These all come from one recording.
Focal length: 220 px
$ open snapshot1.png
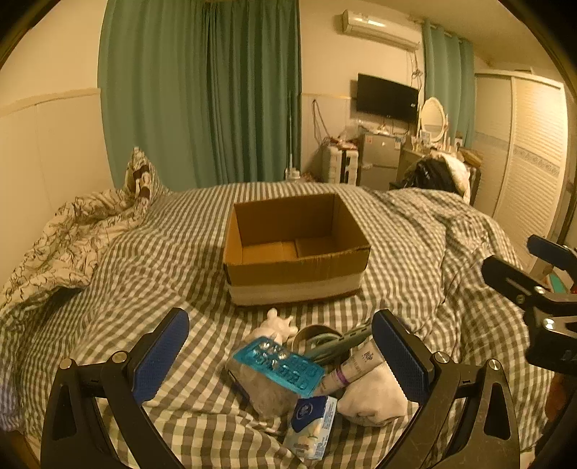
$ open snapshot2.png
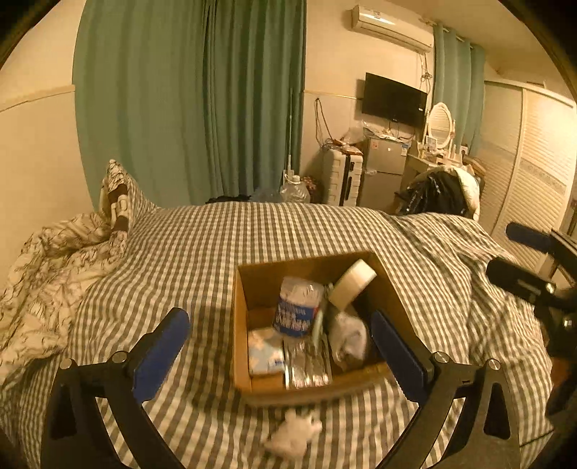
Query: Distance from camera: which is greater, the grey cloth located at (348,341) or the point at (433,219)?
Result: the point at (433,219)
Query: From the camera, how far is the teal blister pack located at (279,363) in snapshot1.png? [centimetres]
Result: 22.6 centimetres
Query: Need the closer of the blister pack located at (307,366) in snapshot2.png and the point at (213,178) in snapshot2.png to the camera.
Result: the blister pack located at (307,366) in snapshot2.png
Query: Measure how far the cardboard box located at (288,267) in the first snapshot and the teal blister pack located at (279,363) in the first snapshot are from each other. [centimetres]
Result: 12.8 centimetres
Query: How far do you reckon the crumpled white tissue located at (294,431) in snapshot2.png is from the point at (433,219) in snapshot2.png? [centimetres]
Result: 74.5 centimetres
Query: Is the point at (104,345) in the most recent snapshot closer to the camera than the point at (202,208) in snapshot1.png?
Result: yes
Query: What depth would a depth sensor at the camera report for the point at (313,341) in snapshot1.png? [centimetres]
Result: 28.7 centimetres
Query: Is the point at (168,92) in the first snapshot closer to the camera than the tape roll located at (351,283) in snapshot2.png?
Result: no
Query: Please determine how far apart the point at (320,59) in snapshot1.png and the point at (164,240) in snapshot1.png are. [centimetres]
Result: 226.3 centimetres
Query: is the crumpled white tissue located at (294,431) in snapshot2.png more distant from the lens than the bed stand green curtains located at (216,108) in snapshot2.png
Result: no
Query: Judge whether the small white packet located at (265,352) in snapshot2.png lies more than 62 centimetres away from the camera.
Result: no
